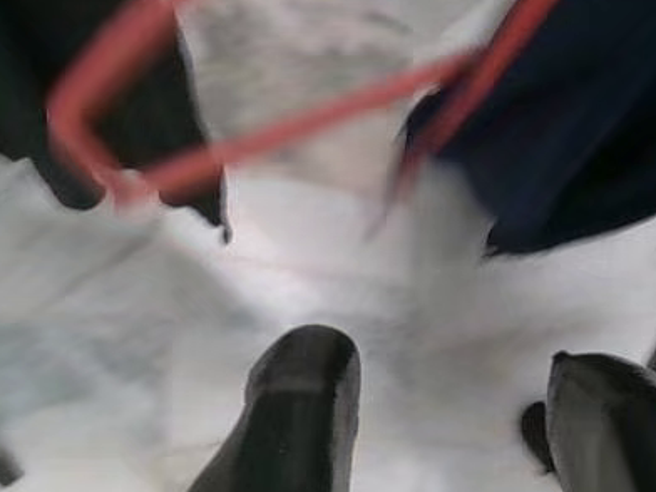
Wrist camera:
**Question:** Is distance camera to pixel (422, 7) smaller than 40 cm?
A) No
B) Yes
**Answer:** A

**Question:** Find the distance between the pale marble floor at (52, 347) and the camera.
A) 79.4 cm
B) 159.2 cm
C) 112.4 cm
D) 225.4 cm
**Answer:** A

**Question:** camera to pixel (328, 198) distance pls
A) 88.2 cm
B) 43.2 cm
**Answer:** A

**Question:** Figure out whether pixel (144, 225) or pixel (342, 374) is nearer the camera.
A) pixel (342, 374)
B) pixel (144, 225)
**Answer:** A

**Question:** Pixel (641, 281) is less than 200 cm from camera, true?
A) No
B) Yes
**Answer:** B

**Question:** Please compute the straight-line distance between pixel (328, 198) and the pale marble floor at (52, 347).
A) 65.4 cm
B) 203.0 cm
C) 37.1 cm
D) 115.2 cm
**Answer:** C

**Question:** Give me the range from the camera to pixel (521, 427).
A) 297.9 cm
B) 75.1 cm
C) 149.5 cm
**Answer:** B

